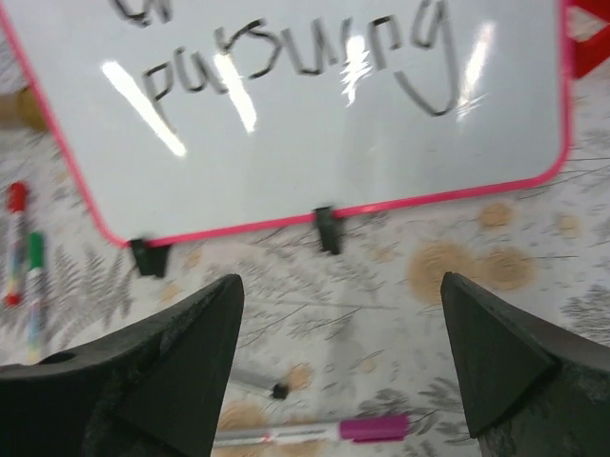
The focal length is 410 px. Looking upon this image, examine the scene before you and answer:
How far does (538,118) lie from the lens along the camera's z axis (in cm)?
23.3

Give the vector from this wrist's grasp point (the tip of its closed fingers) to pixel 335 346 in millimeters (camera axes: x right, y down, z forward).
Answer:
(8, 59, 125)

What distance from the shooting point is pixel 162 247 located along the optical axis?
0.348m

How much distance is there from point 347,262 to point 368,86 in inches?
4.75

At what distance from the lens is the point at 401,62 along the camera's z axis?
0.243 metres

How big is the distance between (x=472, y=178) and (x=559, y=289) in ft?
0.285

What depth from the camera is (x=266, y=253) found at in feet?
1.056

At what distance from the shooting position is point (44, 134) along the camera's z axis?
48.9 cm

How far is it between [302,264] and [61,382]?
251 mm

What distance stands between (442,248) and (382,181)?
2.43 inches

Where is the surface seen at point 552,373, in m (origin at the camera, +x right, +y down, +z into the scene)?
(0.043, 0.025, 0.067)

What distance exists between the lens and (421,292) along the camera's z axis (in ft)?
0.878

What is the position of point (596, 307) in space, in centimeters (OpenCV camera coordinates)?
(17.2, 4.7, 22.7)

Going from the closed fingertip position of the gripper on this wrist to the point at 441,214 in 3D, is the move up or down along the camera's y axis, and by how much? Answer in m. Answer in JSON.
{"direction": "up", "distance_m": 0.030}

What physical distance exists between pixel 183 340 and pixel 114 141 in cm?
25.4

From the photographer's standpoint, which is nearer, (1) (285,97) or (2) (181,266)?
(1) (285,97)

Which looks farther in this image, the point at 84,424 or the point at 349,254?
the point at 349,254

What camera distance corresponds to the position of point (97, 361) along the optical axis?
0.075 metres

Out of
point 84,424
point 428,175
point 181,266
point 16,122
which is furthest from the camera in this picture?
point 16,122

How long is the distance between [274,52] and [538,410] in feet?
0.806

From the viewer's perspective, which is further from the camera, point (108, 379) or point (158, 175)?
point (158, 175)

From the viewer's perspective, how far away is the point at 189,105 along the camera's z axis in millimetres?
287

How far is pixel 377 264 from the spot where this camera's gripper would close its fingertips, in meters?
0.143

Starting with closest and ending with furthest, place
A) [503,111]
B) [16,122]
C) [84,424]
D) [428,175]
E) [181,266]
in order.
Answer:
[84,424] < [503,111] < [428,175] < [181,266] < [16,122]

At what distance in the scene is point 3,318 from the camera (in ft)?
1.279

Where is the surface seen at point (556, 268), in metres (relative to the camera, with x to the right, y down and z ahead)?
(0.158, 0.025, 0.244)

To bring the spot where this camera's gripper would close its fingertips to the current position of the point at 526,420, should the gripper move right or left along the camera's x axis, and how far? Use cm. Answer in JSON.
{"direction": "right", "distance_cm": 3.0}
